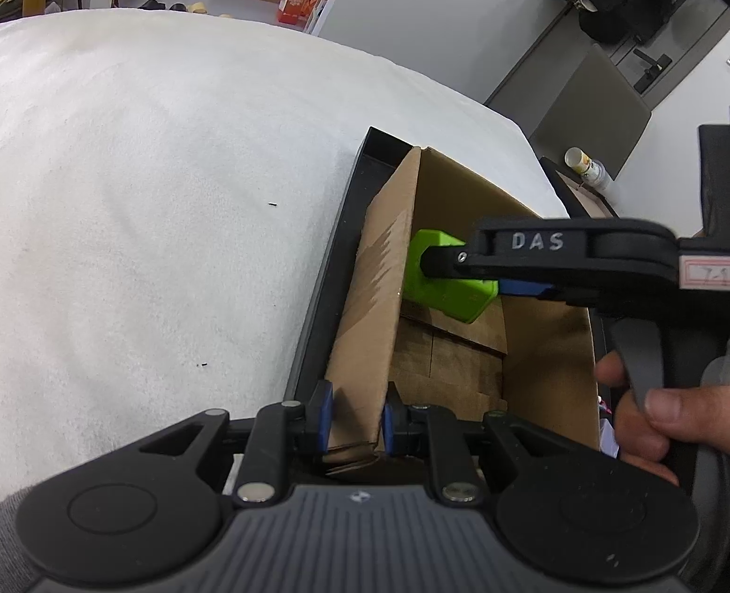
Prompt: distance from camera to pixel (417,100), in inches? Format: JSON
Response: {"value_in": 20.1}

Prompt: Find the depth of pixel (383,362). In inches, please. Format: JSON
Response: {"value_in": 5.2}

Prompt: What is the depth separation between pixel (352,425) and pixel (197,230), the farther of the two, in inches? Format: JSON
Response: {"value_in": 3.6}

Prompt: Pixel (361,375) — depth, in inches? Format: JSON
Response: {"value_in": 5.7}

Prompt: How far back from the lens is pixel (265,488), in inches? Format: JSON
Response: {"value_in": 2.3}

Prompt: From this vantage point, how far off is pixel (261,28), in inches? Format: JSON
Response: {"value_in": 18.0}

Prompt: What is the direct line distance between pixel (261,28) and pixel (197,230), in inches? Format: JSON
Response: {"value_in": 19.2}

